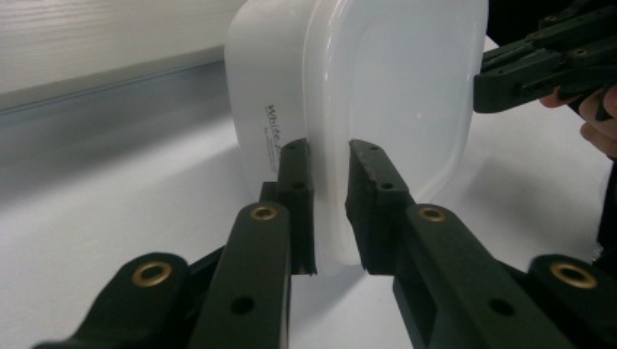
Range to the spot at [316, 297]?
1) 15.9 centimetres
2) 10.5 centimetres
=> 1) 15.9 centimetres
Range to the spot at [92, 272]?
1) 21.0 centimetres
2) 12.6 centimetres
=> 2) 12.6 centimetres
Range to the spot at [379, 327]?
1) 29.6 centimetres
2) 9.0 centimetres
3) 16.3 centimetres
=> 3) 16.3 centimetres
Range to the spot at [598, 135]?
1) 21.7 centimetres
2) 3.6 centimetres
3) 6.6 centimetres
4) 11.9 centimetres
=> 1) 21.7 centimetres
